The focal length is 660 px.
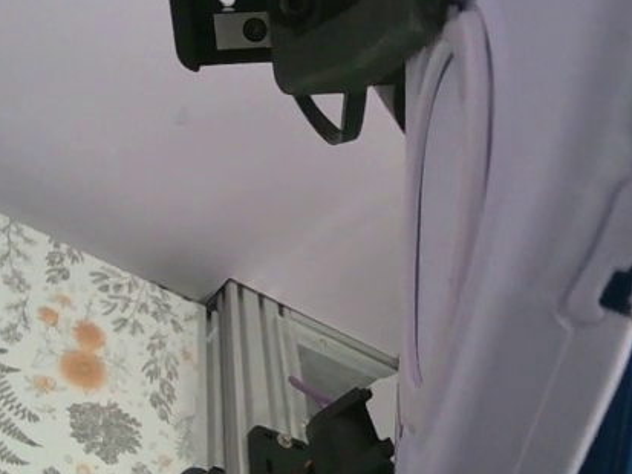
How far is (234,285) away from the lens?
2.588 feet

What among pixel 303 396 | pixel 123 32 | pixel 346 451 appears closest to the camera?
pixel 346 451

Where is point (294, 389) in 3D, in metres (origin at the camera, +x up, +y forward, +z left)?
(-0.164, 0.710, 0.023)

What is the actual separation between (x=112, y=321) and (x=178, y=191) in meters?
0.16

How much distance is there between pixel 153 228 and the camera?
729 mm

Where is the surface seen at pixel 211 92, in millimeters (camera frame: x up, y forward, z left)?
(140, 652, 101)

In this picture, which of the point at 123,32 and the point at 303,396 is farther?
the point at 303,396

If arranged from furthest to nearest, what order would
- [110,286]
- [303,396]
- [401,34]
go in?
[303,396], [110,286], [401,34]

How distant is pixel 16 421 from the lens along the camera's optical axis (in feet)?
1.56

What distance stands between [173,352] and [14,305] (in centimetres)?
15.3

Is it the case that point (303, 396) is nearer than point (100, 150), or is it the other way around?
point (100, 150)

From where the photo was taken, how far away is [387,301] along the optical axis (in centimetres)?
85.1

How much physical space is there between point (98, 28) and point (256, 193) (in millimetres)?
227

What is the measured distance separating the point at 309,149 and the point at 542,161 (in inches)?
26.03

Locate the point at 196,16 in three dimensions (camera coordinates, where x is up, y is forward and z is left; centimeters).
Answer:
(5.3, 16.1, 2.8)

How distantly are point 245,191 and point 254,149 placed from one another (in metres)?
0.05

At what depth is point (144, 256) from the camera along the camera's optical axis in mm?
735

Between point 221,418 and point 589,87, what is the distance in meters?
0.60

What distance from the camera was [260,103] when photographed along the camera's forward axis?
666 millimetres

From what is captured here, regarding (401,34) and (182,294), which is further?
(182,294)

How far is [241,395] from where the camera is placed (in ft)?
2.13

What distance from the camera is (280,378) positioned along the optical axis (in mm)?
709

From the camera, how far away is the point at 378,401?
1.654 feet
